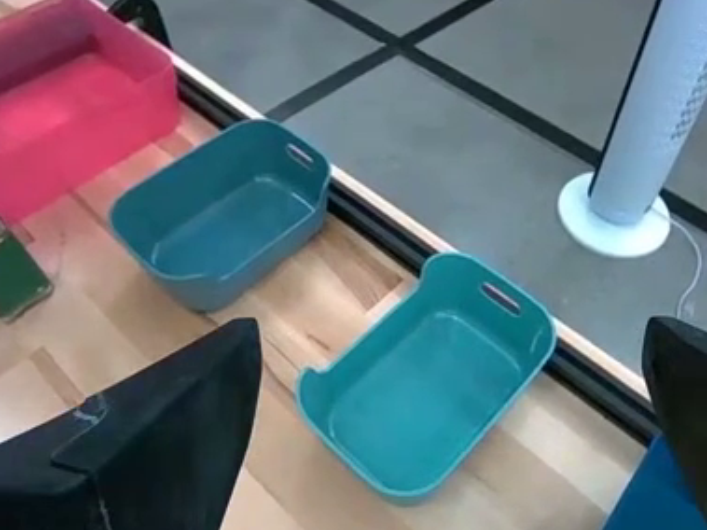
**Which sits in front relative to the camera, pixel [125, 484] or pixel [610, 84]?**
Pixel [125, 484] sits closer.

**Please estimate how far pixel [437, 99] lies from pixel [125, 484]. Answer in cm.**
~196.3 centimeters

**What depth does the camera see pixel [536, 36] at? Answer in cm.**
I'd estimate 212.6 centimeters.

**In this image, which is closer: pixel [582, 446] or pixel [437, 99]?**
Pixel [582, 446], I think.

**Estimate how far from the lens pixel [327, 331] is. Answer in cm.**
45.2 centimeters from the camera.

